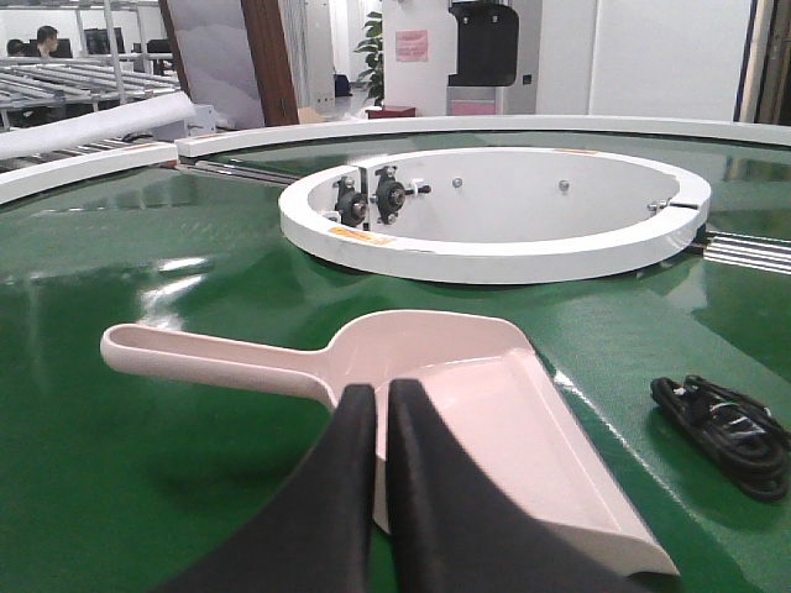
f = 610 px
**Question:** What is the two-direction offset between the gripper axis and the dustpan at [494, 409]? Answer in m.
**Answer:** 0.083 metres to the right, 0.173 metres down

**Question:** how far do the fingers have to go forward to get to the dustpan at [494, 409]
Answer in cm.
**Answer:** 25.3 centimetres

